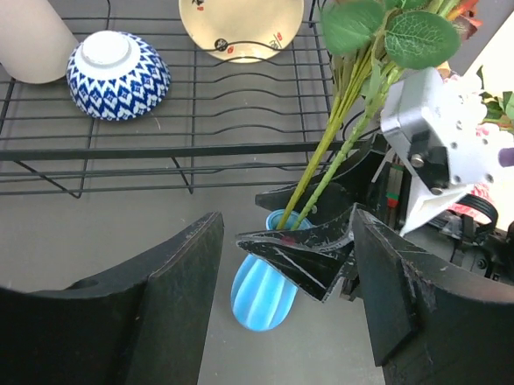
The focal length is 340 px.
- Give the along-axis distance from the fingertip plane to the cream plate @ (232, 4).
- That'd be 35.7 cm.
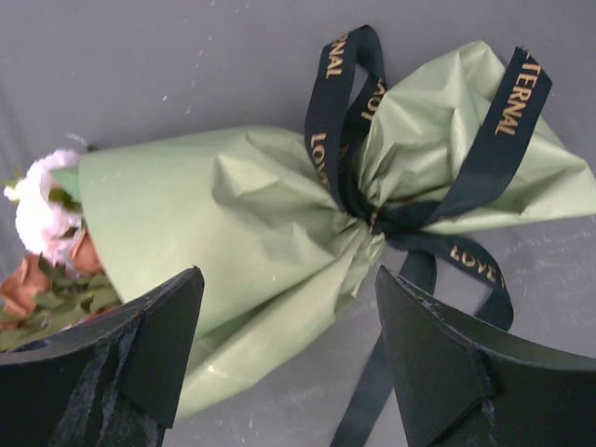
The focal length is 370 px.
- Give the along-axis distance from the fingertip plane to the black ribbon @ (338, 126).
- That'd be 10.9 cm.
